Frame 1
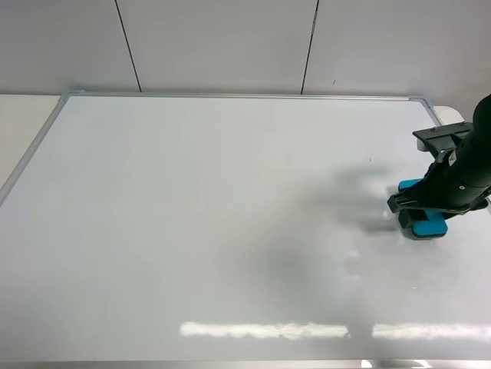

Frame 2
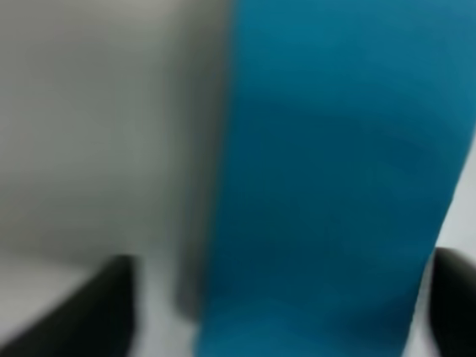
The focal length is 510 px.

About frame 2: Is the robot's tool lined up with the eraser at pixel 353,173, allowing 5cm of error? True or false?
True.
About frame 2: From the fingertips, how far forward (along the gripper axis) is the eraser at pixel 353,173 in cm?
The eraser at pixel 353,173 is 0.9cm ahead.
